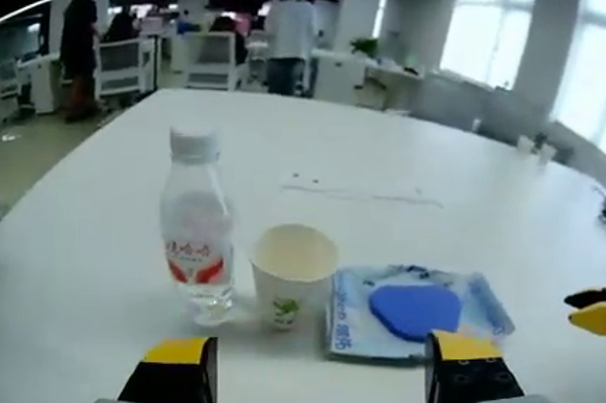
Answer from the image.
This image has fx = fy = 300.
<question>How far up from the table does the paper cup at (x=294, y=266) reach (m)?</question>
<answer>0.081</answer>
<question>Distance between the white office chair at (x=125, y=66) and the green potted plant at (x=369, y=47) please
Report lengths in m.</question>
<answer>2.706</answer>
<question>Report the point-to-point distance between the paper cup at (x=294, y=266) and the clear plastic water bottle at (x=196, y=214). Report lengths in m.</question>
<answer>0.095</answer>
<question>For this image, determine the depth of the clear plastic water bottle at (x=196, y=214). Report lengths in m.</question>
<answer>0.182</answer>
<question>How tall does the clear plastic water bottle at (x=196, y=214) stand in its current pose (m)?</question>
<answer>0.170</answer>
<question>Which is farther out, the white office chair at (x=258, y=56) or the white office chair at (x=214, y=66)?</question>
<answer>white office chair at (x=258, y=56)</answer>
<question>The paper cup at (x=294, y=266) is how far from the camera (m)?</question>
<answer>0.241</answer>
